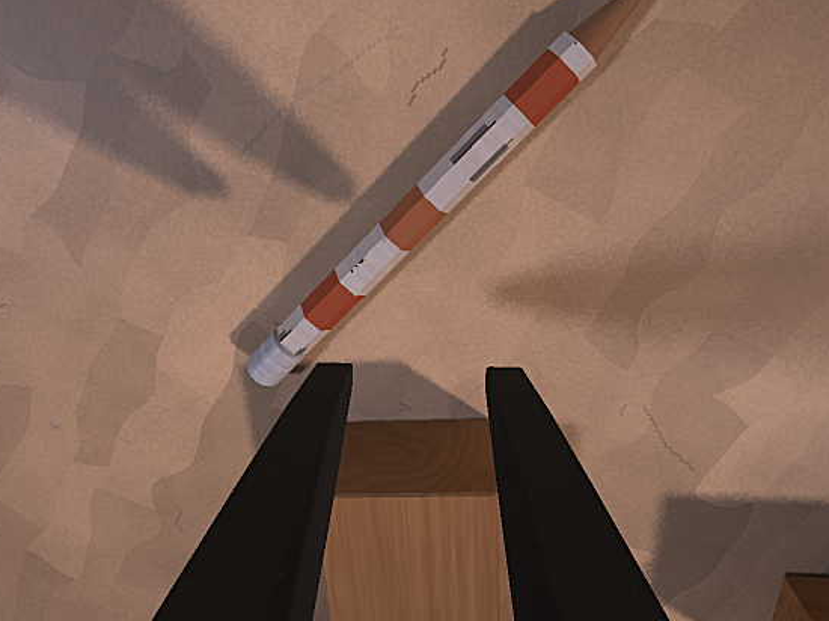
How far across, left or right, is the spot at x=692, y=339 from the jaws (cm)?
Right: 6.0 cm.

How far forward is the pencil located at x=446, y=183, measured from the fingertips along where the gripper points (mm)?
27 mm.

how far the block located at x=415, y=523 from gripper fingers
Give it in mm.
41 mm.

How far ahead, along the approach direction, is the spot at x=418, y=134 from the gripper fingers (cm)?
3.5 cm.

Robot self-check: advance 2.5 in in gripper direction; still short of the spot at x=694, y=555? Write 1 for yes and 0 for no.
0

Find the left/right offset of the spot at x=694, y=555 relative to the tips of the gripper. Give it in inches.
Right: 2.7 in.

